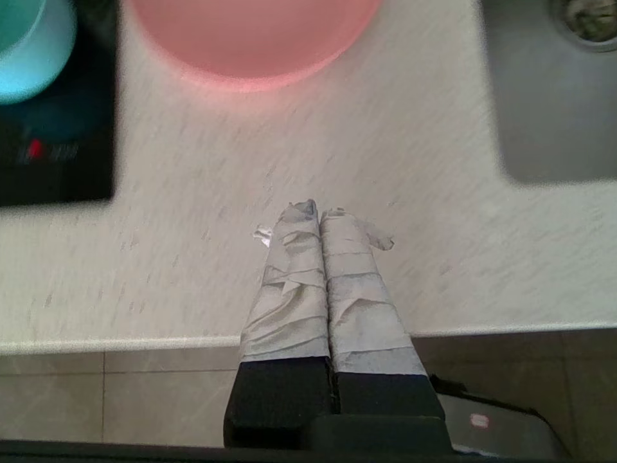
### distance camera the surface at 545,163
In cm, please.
It's about 32.3 cm away.

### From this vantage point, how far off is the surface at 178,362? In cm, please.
Roughly 107.1 cm from the viewpoint.

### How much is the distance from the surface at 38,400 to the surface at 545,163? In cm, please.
I get 123.9 cm.

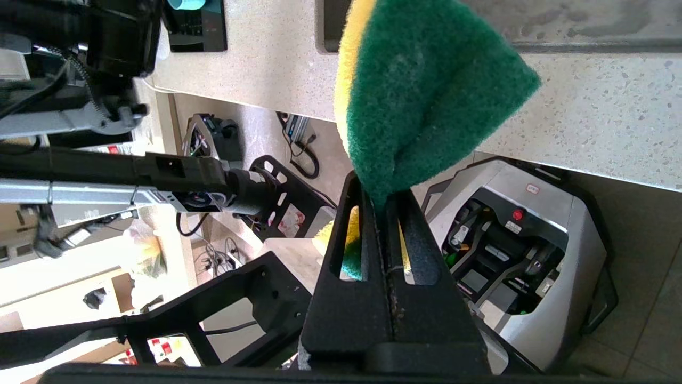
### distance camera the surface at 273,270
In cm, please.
It's about 34.5 cm away.

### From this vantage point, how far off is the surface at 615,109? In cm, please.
Roughly 28.9 cm from the viewpoint.

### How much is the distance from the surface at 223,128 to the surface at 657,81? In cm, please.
I get 236.0 cm.

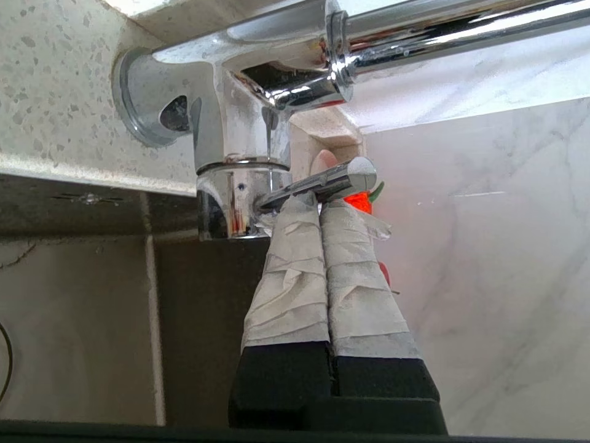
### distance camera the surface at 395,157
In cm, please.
It's about 54.8 cm away.

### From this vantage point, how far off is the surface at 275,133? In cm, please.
Roughly 19.8 cm from the viewpoint.

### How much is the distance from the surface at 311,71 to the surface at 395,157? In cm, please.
I get 38.6 cm.

